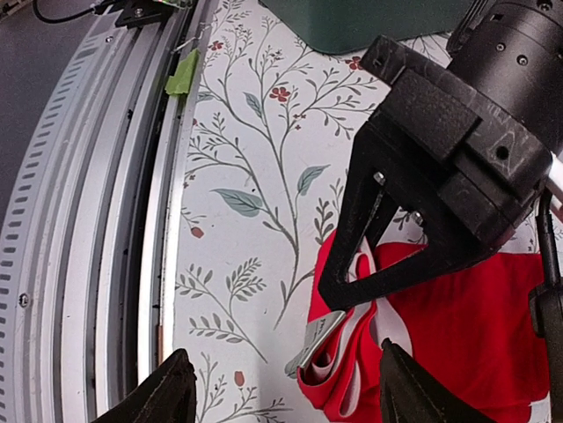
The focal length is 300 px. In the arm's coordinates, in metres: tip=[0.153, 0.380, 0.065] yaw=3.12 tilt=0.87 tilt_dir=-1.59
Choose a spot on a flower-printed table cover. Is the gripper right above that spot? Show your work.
Flower-printed table cover: at (282, 106)
Where the gripper would land: (286, 354)
Gap right in the picture ≈ 0.000 m
Gap up in the picture ≈ 0.166 m
Picture right, in the arm's axes = (cos(yaw), sin(yaw)) = (cos(3.12), sin(3.12)) = (-1.000, 0.022)
Picture up, in the arm's axes = (-sin(yaw), cos(yaw)) = (-0.022, -1.000)
Move = gap right * picture right + gap up * picture up = 0.000 * (-1.000, 0.022) + 0.166 * (-0.022, -1.000) = (-0.004, -0.166) m
Target = tip + move = (0.153, 0.380) + (-0.004, -0.166) = (0.149, 0.214) m
Length of the move = sqrt((-0.004)^2 + (-0.166)^2) = 0.166 m
Lined up (within 0.02 m)? 0.166 >= 0.02, so no
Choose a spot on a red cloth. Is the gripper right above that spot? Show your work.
Red cloth: at (466, 317)
Where the gripper would land: (286, 354)
Gap right in the picture ≈ 0.098 m
Gap up in the picture ≈ 0.010 m
Picture right, in the arm's axes = (cos(yaw), sin(yaw)) = (cos(3.12), sin(3.12)) = (-1.000, 0.022)
Picture up, in the arm's axes = (-sin(yaw), cos(yaw)) = (-0.022, -1.000)
Move = gap right * picture right + gap up * picture up = 0.098 * (-1.000, 0.022) + 0.010 * (-0.022, -1.000) = (-0.098, -0.008) m
Target = tip + move = (0.153, 0.380) + (-0.098, -0.008) = (0.055, 0.372) m
Length of the move = sqrt((-0.098)^2 + (-0.008)^2) = 0.098 m
Lined up (within 0.02 m)? 0.098 >= 0.02, so no
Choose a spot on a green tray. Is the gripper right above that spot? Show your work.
Green tray: at (335, 26)
Where the gripper would land: (286, 354)
Gap right in the picture ≈ 0.044 m
Gap up in the picture ≈ 0.225 m
Picture right, in the arm's axes = (cos(yaw), sin(yaw)) = (cos(3.12), sin(3.12)) = (-1.000, 0.022)
Picture up, in the arm's axes = (-sin(yaw), cos(yaw)) = (-0.022, -1.000)
Move = gap right * picture right + gap up * picture up = 0.044 * (-1.000, 0.022) + 0.225 * (-0.022, -1.000) = (-0.049, -0.224) m
Target = tip + move = (0.153, 0.380) + (-0.049, -0.224) = (0.104, 0.156) m
Length of the move = sqrt((-0.049)^2 + (-0.224)^2) = 0.229 m
Lined up (within 0.02 m)? 0.229 >= 0.02, so no
